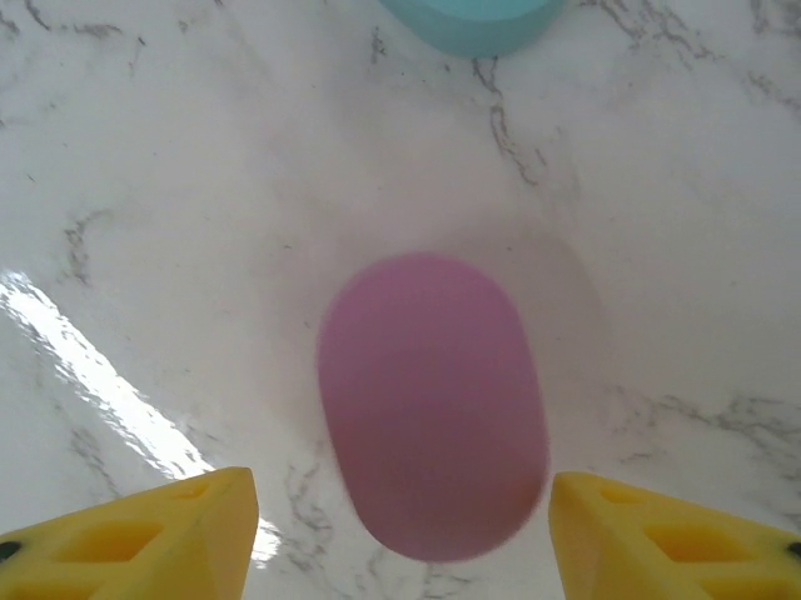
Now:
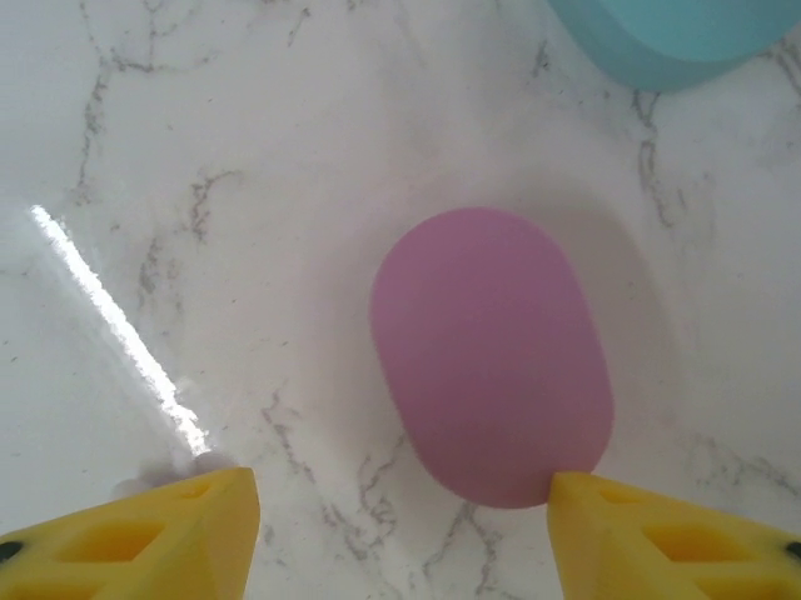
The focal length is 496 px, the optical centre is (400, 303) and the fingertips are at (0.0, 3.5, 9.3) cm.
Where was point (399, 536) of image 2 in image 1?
[338, 541]
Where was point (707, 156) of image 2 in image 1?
[556, 110]
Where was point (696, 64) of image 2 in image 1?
[521, 18]
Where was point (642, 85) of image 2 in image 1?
[479, 54]
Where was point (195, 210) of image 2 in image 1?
[73, 255]
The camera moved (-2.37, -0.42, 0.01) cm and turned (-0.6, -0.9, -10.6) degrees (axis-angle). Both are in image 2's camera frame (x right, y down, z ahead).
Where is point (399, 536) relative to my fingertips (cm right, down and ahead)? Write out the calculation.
In image 1: (338, 541)
Lens distortion: small
Without the rotation = (338, 541) rotated by (0.6, 0.9, 10.6) degrees = (304, 519)
Disparity in x = 304 − 399 = -95 px
Pixels from centre = 304 − 400 = -96 px
Depth = (focal length × move right − pixels from centre × move ahead) / disparity = (496 × (-2.37) − (-96) × 0.01) / (-95) = (-1175.52 − (-0.96)) / (-95) = -1174.56 / (-95) = 12.4 cm
Right of the camera = (x − centre x) × depth / focal length = (399 − 400) × 12.4 / 496 = 0.0 cm
Down from the camera = (y − centre y) × depth / focal length = (536 − 303) × 12.4 / 496 = 5.8 cm
Offset = (right, down, depth) − fingertips = (0.0, 5.8, 12.4) − (0.0, 3.5, 9.3) = (0.0, 2.3, 3.1) cm
Would closing now pinch that exact spot? no
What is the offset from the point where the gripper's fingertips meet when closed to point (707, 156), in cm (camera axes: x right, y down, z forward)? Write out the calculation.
In image 1: (556, 110)
Lens distortion: small
Without the rotation = (556, 110) rotated by (0.6, 0.9, 10.6) degrees = (599, 136)
Disparity in x = 599 − 707 = -108 px
Pixels from centre = 599 − 400 = 199 px
Depth = (focal length × move right − pixels from centre × move ahead) / disparity = (496 × (-2.37) − 199 × 0.01) / (-108) = (-1175.52 − 1.99) / (-108) = -1177.51 / (-108) = 10.9 cm
Right of the camera = (x − centre x) × depth / focal length = (707 − 400) × 10.9 / 496 = 6.7 cm
Down from the camera = (y − centre y) × depth / focal length = (156 − 303) × 10.9 / 496 = -3.2 cm
Offset = (right, down, depth) − fingertips = (6.7, -3.2, 10.9) − (0.0, 3.5, 9.3) = (6.7, -6.7, 1.6) cm
Would closing now pinch that exact spot? no
